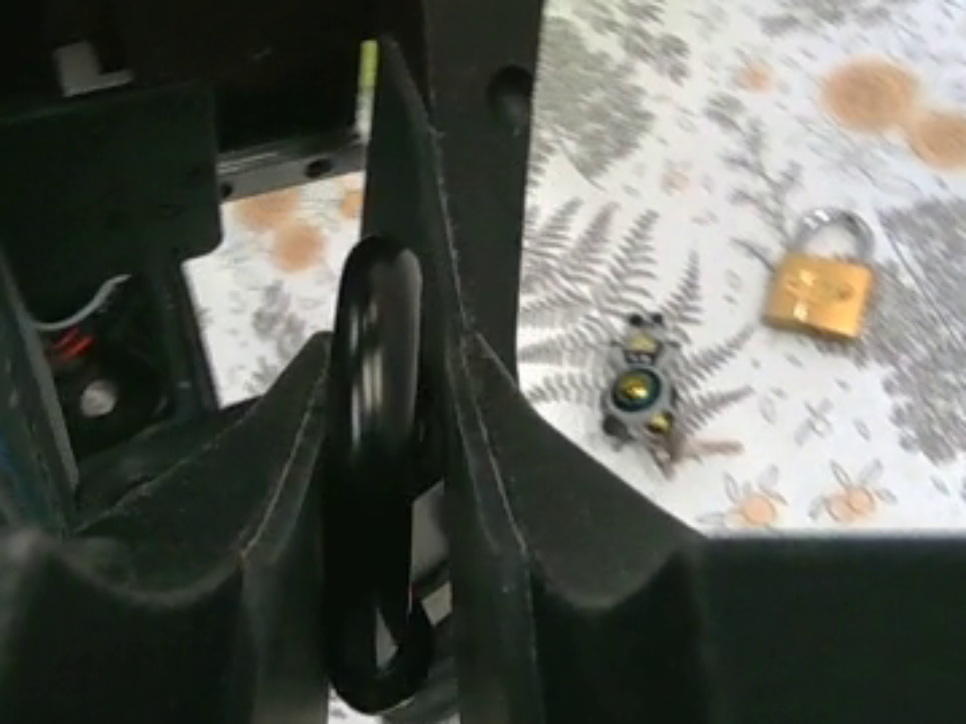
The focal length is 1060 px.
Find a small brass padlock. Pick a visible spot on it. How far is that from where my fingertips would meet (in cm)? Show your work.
Where the fingertips would meet: pixel (397, 352), depth ≈ 14.9 cm
Small brass padlock: pixel (816, 292), depth ≈ 42.7 cm
Forward = object depth − fingertip depth = 42.7 − 14.9 = 27.8 cm
Right of the fingertips ≈ 16.7 cm
Down from the fingertips ≈ 1.1 cm
Straight-line distance = √(forward² + right² + down²) = √(27.8² + 16.7² + 1.1²) = 32.4 cm
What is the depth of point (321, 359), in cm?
12.9
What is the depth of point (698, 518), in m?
0.408
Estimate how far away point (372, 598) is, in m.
0.115
